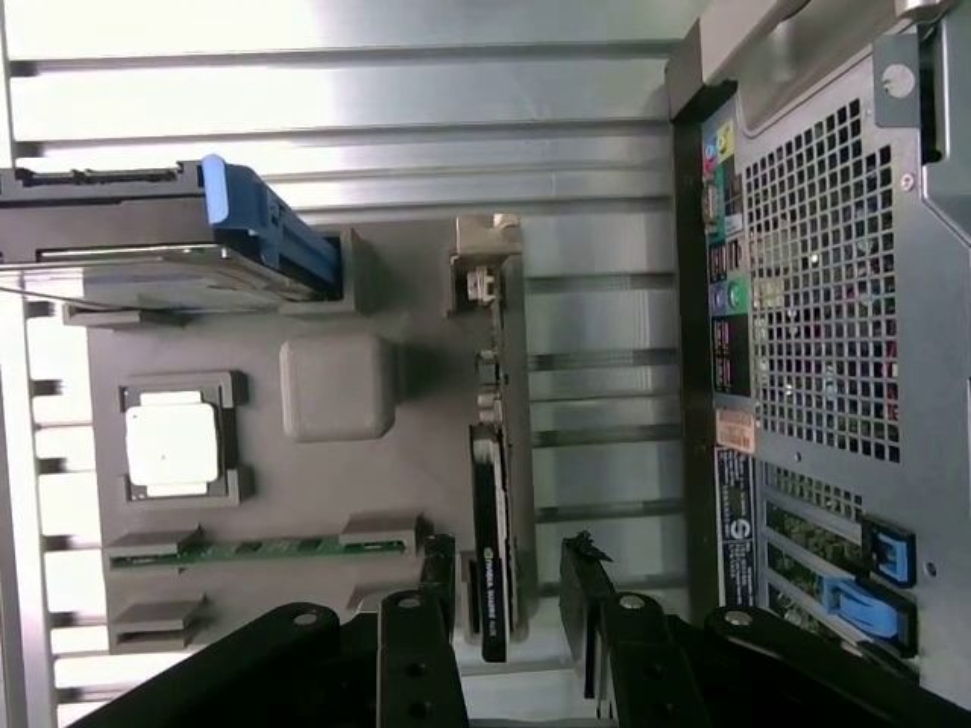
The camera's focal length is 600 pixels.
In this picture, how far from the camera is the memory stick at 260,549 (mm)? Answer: 283 mm
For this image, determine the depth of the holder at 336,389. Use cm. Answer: 16 cm
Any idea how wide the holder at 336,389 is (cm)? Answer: 3 cm
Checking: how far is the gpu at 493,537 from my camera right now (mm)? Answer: 227 mm
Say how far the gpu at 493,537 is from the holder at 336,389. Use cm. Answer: 10 cm
